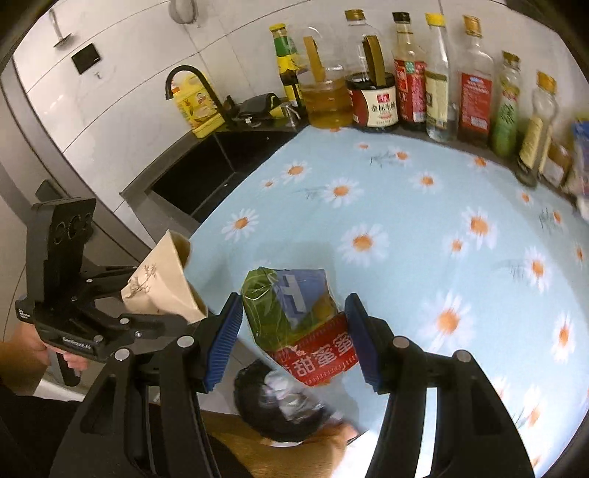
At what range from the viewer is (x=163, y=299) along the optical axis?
5.63 inches

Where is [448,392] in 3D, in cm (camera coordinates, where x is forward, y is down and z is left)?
(5.1, 5.1, -5.4)

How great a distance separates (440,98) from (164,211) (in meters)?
0.60

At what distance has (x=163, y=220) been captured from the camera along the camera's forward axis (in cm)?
44.2

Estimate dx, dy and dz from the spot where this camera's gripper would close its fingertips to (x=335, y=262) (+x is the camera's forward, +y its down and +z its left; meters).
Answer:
(0.123, -0.016, -0.048)

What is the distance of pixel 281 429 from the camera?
0.44 metres

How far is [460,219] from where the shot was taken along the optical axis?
22.7 cm

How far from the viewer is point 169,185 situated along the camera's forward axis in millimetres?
655

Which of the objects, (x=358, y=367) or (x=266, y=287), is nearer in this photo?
(x=266, y=287)

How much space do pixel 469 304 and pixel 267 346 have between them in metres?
0.20

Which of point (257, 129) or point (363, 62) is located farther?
point (257, 129)

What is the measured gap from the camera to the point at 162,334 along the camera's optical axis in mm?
135

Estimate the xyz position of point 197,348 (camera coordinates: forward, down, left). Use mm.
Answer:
(72, 39, 35)

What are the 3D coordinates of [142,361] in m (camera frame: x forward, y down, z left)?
(0.063, 0.045, 0.057)

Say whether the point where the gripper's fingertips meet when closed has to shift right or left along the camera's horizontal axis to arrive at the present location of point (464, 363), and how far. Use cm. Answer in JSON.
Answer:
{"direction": "right", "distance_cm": 6.2}

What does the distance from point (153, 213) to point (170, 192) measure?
212 mm

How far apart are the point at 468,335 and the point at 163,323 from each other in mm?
264

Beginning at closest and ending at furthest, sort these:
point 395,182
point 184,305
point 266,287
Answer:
point 266,287
point 184,305
point 395,182

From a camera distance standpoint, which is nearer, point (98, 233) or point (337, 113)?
point (337, 113)

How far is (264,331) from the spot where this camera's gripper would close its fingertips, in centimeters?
2.9

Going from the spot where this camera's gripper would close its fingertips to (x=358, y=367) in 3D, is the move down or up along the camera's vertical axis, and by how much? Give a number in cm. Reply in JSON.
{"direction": "down", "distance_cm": 7.5}

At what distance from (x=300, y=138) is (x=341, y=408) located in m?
0.48

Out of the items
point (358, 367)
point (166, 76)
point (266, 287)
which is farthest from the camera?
point (166, 76)

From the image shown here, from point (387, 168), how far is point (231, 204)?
0.27 m

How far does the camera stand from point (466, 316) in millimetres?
165

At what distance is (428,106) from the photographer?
28.8 centimetres

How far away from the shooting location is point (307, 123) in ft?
1.62
